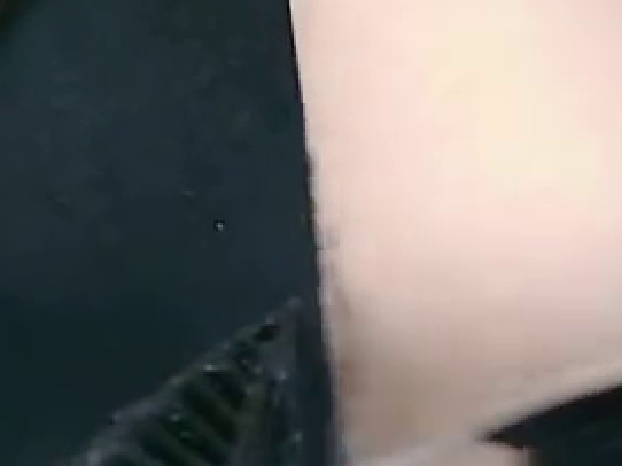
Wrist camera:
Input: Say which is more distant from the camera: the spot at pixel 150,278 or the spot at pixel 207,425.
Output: The spot at pixel 150,278.
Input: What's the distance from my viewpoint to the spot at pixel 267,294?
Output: 20.9 centimetres.
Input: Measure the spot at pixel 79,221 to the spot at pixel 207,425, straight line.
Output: 10.0 centimetres.
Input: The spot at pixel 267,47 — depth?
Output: 18.7 centimetres.
